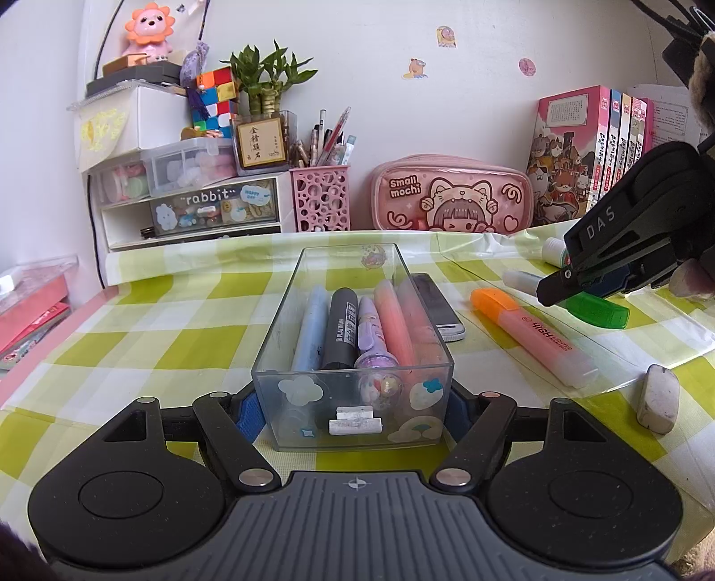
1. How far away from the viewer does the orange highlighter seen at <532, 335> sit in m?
around 0.189 m
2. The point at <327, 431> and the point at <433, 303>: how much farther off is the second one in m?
around 0.128 m
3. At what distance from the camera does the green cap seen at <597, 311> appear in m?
around 0.169 m
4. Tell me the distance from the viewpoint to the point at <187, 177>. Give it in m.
around 0.309 m
